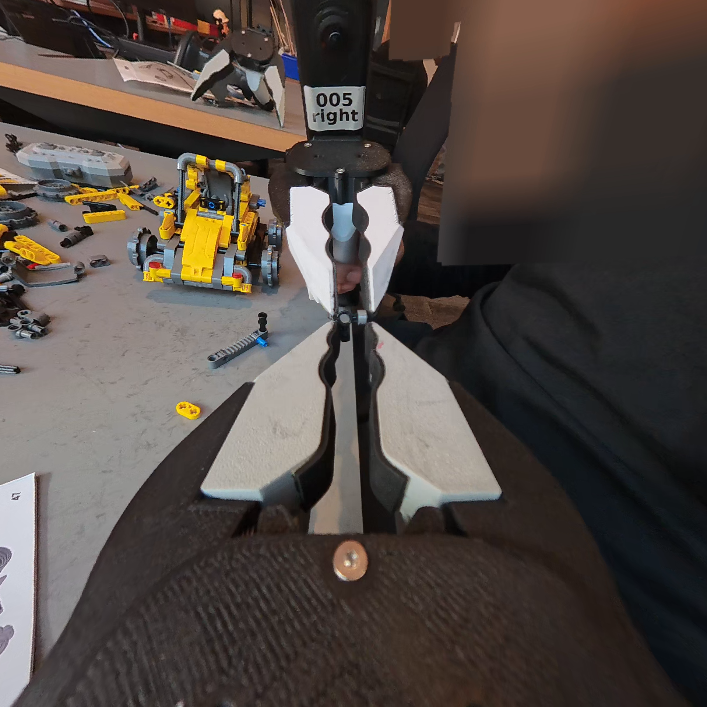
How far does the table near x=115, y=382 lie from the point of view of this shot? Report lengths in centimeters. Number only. 19.6
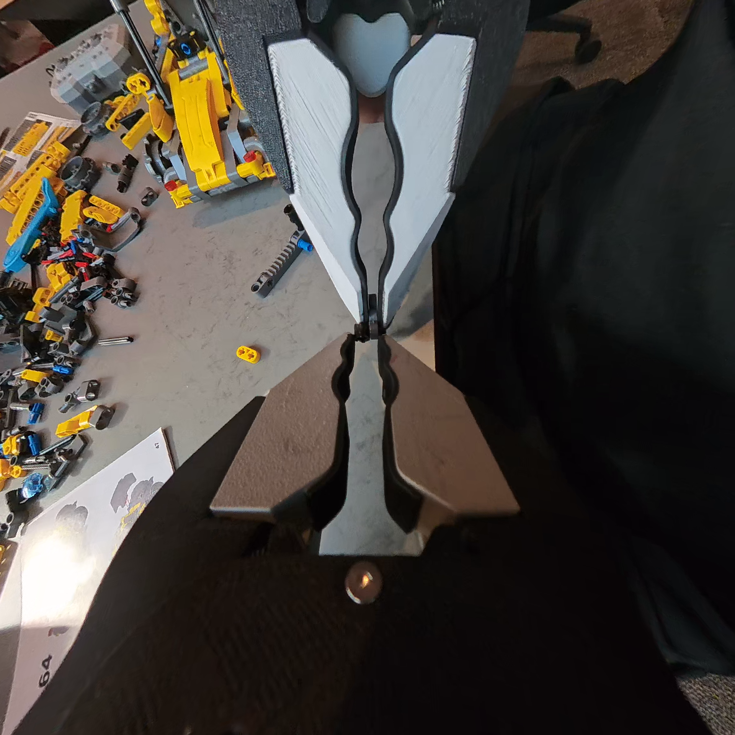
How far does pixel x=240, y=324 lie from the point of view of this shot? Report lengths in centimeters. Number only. 19.9
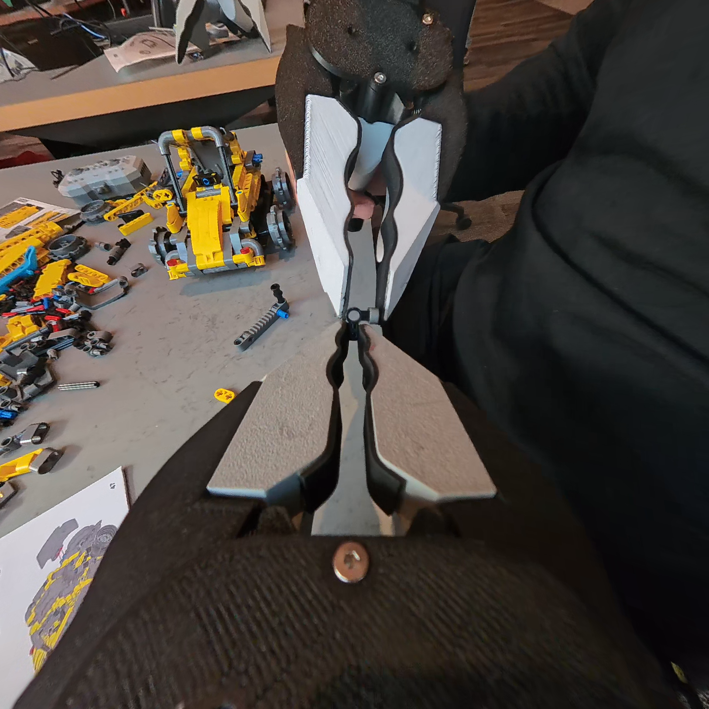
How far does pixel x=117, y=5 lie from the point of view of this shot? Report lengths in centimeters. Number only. 164.9
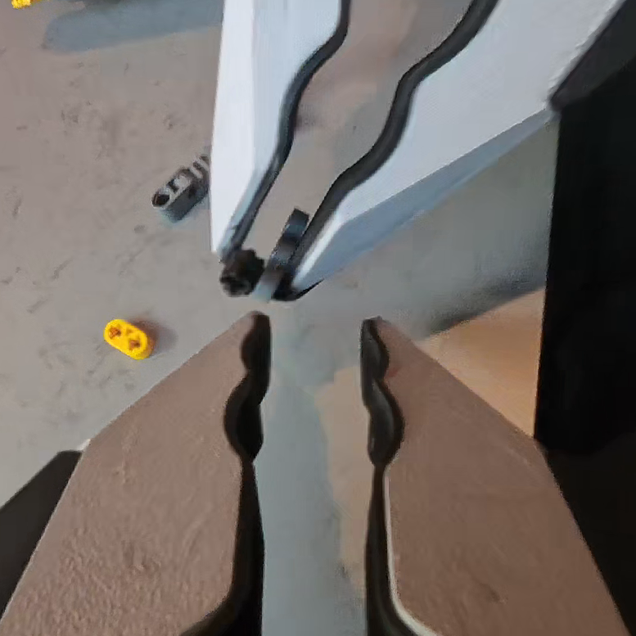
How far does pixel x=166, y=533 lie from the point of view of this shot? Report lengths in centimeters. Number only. 7.9
